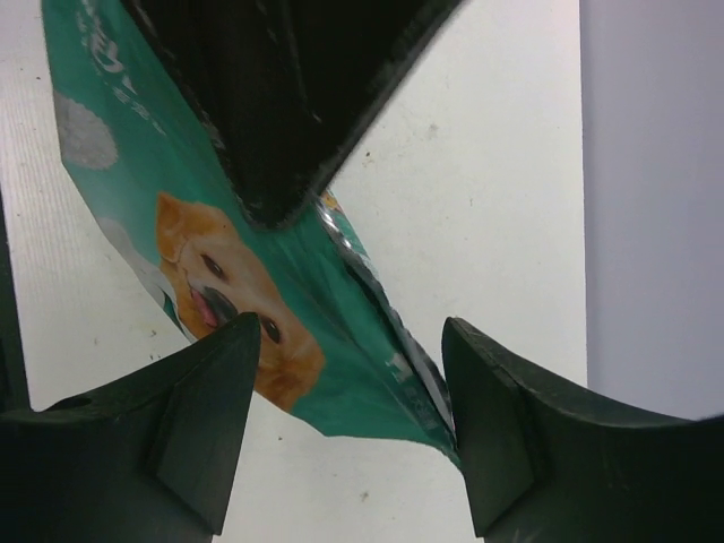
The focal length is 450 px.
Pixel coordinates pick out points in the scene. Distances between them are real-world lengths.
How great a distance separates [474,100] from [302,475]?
19.75 inches

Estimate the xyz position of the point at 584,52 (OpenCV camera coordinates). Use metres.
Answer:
(0.324, -0.313, 0.635)

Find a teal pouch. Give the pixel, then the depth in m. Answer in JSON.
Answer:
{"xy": [130, 158], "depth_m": 0.193}

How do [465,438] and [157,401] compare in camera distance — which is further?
[465,438]

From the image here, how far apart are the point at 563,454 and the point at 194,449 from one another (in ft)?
0.228

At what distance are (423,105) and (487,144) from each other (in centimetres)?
10.3

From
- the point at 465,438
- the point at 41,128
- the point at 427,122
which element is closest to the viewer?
the point at 465,438

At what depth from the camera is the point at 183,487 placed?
3.34 inches

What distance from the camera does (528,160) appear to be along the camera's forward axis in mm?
607

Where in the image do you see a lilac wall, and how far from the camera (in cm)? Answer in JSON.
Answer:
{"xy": [656, 204], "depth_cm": 57.4}

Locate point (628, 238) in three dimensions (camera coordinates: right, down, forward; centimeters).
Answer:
(37.5, -4.4, 61.5)

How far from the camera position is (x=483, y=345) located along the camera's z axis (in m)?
0.115

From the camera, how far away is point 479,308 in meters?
0.588

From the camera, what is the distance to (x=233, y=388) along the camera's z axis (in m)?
0.118

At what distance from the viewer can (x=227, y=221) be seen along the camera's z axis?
6.61 inches

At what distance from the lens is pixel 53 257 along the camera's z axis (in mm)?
396

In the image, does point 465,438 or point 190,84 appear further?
point 465,438

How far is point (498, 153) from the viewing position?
0.586 meters

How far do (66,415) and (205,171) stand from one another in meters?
0.107
